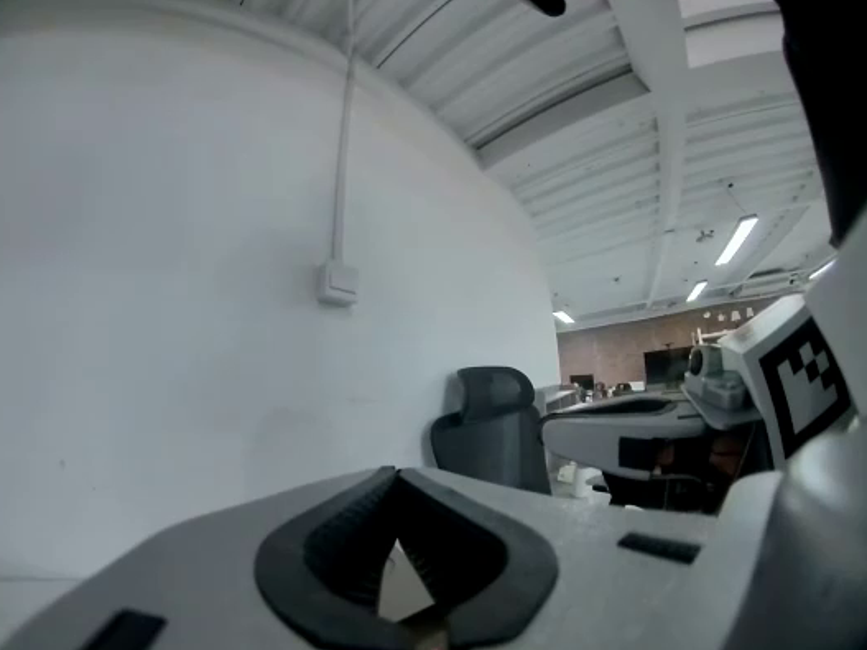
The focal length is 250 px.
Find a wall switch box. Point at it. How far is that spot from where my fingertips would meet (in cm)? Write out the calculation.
Where the fingertips would meet: at (416, 462), depth ≈ 11.0 cm
Wall switch box: at (338, 282), depth ≈ 51.8 cm
Forward = object depth - fingertip depth = 51.8 - 11.0 = 40.8 cm
Right of the fingertips ≈ -14.1 cm
Down from the fingertips ≈ -19.9 cm
Distance = sqrt(forward^2 + right^2 + down^2) = sqrt(40.8^2 + (-14.1)^2 + (-19.9)^2) = 47.5 cm
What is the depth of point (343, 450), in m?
0.52
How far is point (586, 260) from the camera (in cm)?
296.3
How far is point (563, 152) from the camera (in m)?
1.36
